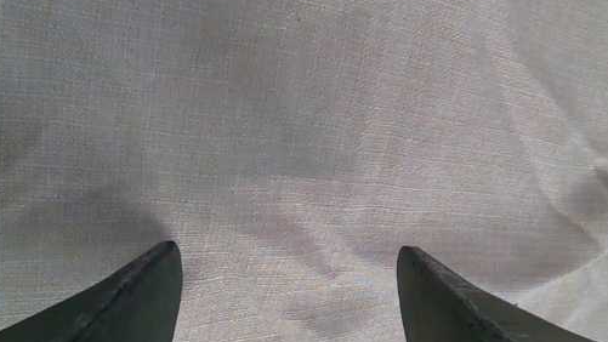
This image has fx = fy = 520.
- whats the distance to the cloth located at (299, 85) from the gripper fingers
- 51 millimetres.
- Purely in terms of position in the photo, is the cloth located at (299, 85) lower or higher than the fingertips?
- Higher.
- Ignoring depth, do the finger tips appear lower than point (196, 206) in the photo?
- Yes.
